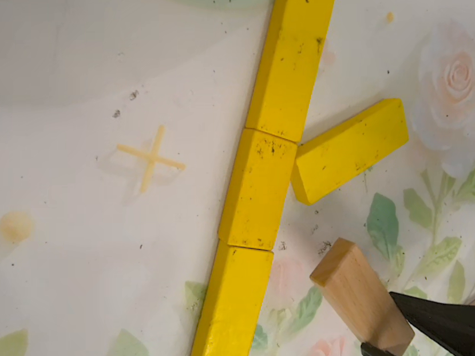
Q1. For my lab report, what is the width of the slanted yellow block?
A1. About 3.4 cm.

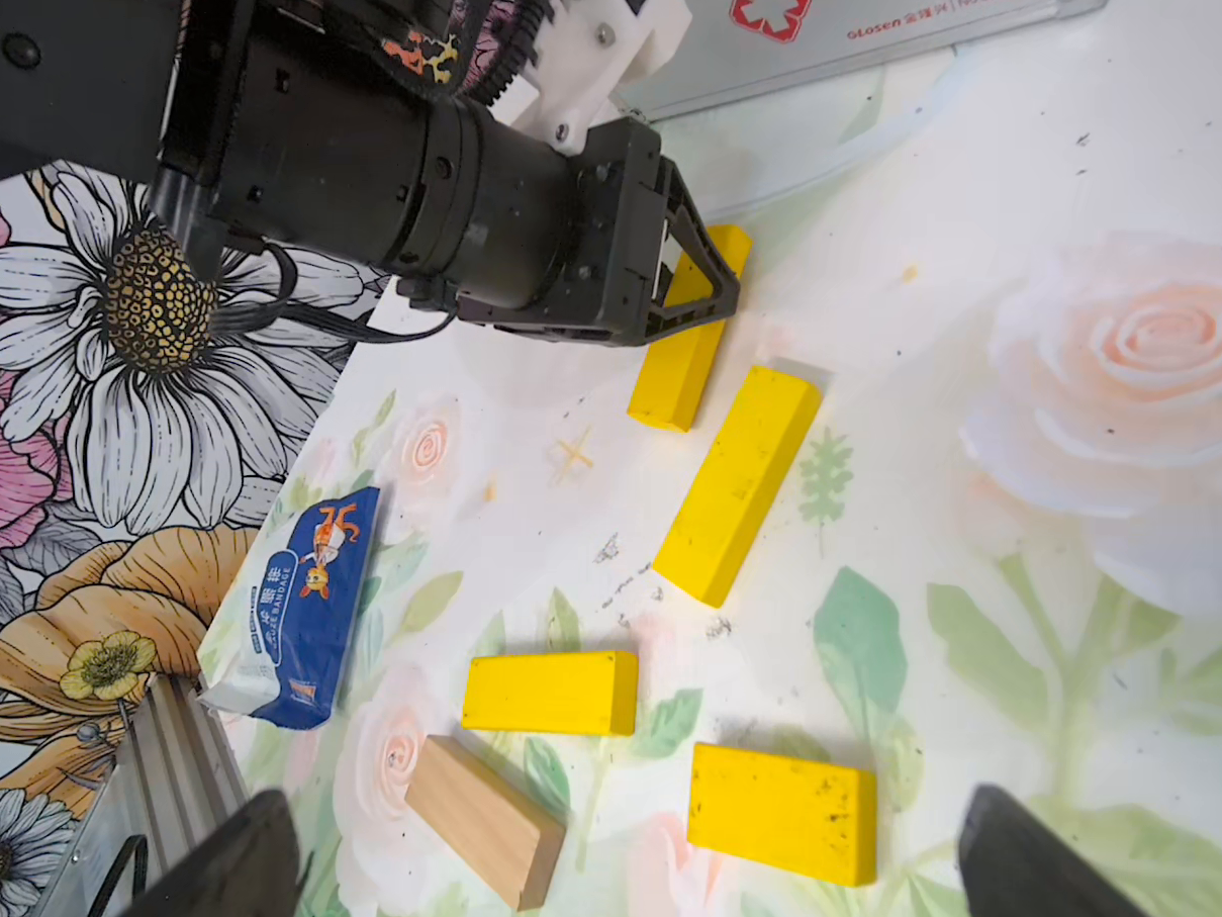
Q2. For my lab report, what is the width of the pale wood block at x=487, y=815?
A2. About 3.9 cm.

